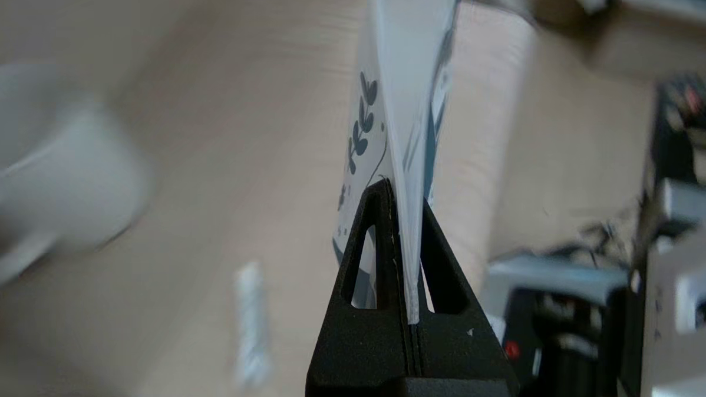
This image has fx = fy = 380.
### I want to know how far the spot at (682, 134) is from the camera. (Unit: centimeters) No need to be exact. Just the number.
52

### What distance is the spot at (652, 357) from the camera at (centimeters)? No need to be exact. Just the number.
39

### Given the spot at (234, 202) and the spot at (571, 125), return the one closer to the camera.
spot at (234, 202)

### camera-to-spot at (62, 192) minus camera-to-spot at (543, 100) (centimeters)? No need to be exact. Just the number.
-107

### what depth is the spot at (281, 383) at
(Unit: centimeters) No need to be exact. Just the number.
24

